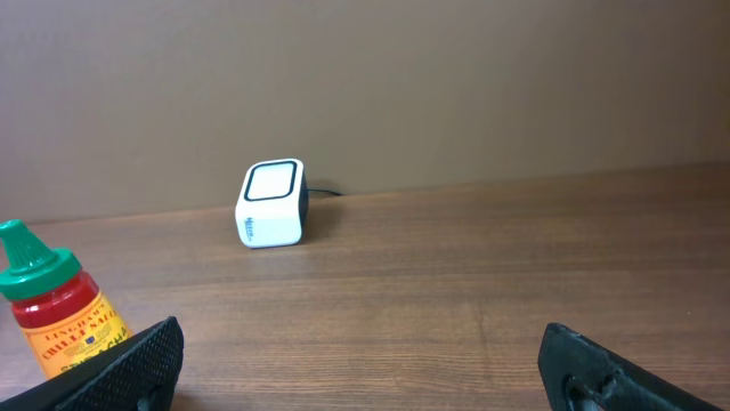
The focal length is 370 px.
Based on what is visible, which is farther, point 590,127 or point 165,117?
point 165,117

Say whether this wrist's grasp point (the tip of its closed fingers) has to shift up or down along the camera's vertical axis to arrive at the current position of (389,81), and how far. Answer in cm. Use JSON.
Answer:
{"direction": "up", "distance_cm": 22.0}

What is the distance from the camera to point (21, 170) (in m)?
0.684

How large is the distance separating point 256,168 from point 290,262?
170mm

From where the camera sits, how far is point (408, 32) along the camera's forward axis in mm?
528

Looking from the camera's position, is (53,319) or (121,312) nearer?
(53,319)

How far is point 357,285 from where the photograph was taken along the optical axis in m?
0.416

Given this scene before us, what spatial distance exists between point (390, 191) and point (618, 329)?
15.23 inches

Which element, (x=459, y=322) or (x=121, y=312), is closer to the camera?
(x=459, y=322)

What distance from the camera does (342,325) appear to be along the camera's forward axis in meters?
0.361

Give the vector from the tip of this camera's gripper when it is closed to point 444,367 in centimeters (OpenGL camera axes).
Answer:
(6.8, -9.9, -20.8)

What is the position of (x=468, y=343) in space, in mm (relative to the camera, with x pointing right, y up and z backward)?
(93, -121, -322)

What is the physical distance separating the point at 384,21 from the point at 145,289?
48.3 centimetres

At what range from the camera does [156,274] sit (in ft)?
1.623

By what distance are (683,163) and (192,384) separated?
73.7 cm

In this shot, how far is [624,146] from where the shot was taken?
0.573 meters

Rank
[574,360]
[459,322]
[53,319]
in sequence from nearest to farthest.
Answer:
[574,360]
[53,319]
[459,322]

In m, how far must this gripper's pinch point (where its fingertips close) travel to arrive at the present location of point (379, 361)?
0.245

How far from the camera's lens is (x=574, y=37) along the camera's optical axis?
512 mm

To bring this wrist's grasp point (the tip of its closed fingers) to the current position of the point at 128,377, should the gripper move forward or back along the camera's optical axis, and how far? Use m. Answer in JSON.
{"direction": "back", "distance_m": 0.021}

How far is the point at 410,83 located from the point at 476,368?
0.409 m

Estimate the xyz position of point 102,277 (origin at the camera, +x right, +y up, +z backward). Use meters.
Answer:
(-0.358, -0.102, -0.505)

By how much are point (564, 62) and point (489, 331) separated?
1.356 ft

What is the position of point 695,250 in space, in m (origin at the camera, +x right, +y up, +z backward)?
(0.356, -0.050, -0.391)

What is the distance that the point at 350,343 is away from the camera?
1.115 feet

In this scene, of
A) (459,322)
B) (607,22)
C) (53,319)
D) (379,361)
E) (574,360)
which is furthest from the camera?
(607,22)

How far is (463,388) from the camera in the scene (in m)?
0.283
